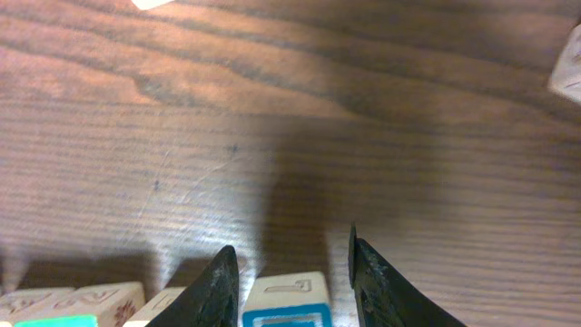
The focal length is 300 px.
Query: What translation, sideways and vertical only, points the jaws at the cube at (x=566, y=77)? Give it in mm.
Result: 111mm to the right, 53mm up
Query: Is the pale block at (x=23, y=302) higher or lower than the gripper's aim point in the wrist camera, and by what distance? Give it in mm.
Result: 30mm down
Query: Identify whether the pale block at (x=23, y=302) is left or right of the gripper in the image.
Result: left
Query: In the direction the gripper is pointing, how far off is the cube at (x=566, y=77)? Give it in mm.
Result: 50mm
